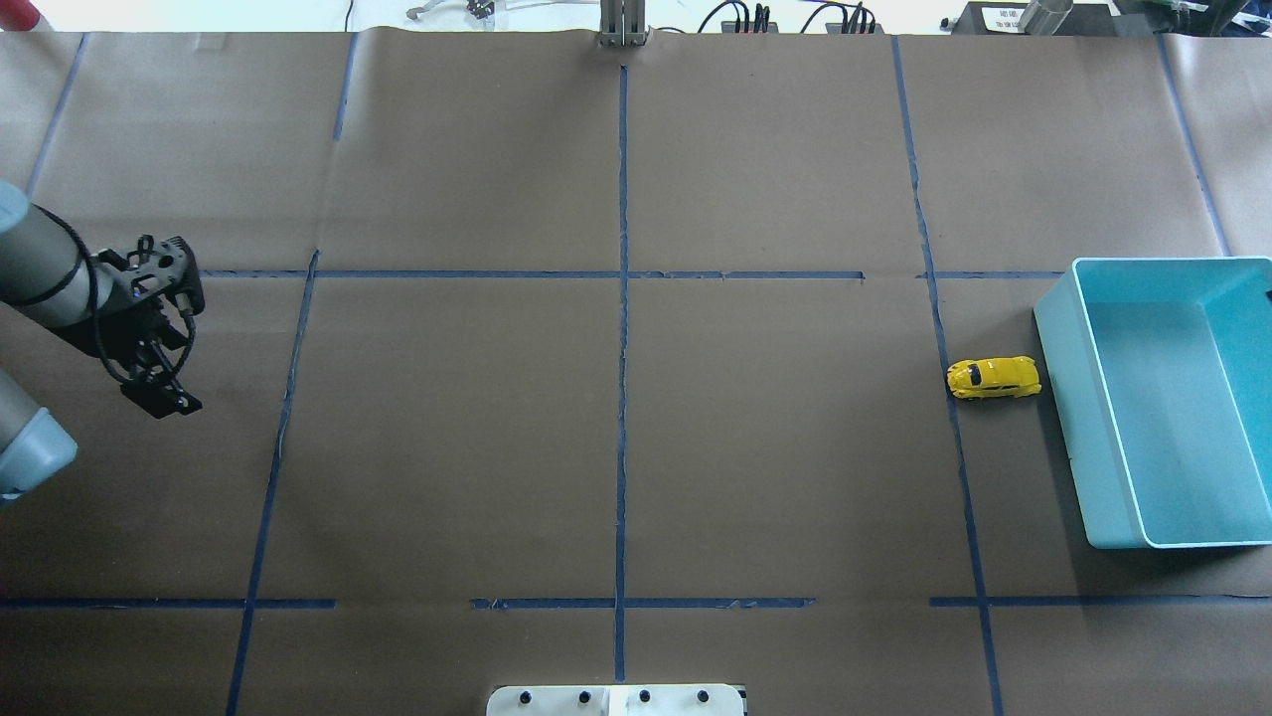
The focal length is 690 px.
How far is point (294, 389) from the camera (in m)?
0.836
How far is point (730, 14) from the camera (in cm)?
117.3
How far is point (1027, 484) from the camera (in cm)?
80.5
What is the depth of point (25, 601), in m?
0.746
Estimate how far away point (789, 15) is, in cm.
119.7
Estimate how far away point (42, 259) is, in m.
0.568
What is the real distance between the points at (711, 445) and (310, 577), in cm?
46.9
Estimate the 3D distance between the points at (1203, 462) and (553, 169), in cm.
87.8
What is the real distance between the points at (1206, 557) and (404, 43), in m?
1.228
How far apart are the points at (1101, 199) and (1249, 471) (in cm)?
38.0
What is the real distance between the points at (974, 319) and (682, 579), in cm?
49.1
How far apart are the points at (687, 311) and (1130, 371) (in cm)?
54.6
